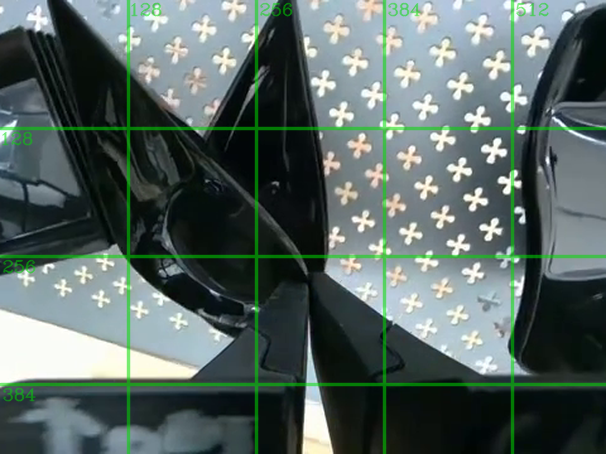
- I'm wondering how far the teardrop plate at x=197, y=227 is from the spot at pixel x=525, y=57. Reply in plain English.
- The vector from the spot at pixel x=525, y=57 to the teardrop plate at x=197, y=227 has a length of 4.3 inches.
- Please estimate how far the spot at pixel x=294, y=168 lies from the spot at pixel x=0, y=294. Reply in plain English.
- As the crow flies, the spot at pixel x=294, y=168 to the spot at pixel x=0, y=294 is 5.3 inches.
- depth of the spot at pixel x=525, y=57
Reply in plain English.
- The scene depth at the spot at pixel x=525, y=57 is 4.8 inches.
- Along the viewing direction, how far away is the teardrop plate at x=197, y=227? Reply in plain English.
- The teardrop plate at x=197, y=227 sits 4.8 inches from the camera.
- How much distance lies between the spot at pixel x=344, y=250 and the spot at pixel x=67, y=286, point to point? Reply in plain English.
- The distance of the spot at pixel x=344, y=250 from the spot at pixel x=67, y=286 is about 4.3 inches.
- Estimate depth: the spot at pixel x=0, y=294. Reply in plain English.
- Relative to the camera, the spot at pixel x=0, y=294 sits at a depth of 6.3 inches.
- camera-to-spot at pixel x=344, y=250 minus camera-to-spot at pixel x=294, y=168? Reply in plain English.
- Behind the spot at pixel x=294, y=168, at a greater camera distance, sits the spot at pixel x=344, y=250, by 0.9 inches.
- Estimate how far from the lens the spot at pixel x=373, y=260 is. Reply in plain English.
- Looking through the camera, the spot at pixel x=373, y=260 is about 5.6 inches away.
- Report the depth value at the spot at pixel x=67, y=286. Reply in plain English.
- The camera sees the spot at pixel x=67, y=286 at a depth of 6.1 inches.
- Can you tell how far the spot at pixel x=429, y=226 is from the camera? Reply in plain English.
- From the look of it, the spot at pixel x=429, y=226 is 5.4 inches from the camera.
